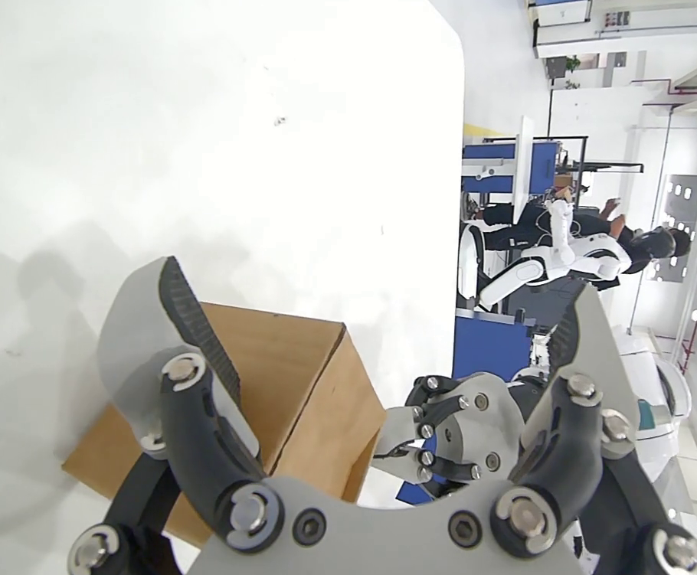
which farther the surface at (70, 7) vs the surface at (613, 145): surface at (613, 145)
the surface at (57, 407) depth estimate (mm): 135
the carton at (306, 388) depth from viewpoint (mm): 119
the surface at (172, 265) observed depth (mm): 100
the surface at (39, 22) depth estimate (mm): 112
